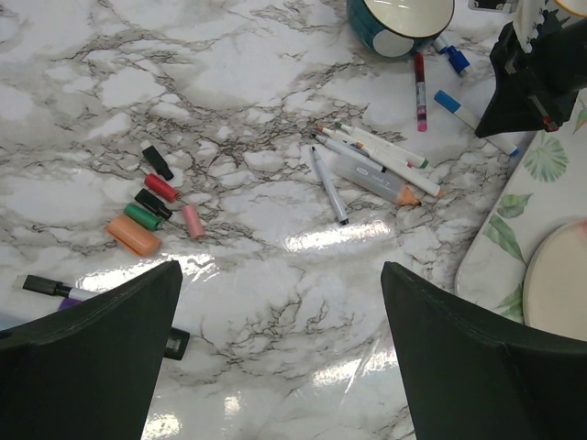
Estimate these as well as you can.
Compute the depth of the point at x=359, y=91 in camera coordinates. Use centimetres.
40.5 centimeters

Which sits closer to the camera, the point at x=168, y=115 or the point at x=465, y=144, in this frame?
the point at x=168, y=115

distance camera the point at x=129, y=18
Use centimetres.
35.8 centimeters

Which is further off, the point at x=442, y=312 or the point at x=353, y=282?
the point at x=353, y=282

